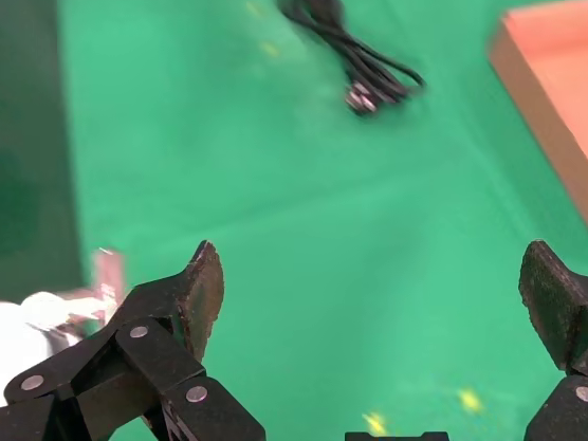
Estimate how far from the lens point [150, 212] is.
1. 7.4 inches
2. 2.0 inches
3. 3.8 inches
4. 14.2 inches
4
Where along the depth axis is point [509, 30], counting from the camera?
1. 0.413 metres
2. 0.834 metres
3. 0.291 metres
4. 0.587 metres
1
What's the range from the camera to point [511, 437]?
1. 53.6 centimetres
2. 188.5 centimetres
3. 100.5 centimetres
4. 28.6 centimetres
4
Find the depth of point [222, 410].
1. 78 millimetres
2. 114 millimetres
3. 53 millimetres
1
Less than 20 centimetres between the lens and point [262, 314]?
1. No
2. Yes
1
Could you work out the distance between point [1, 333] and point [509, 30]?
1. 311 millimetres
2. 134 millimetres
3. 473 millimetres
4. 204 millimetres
3
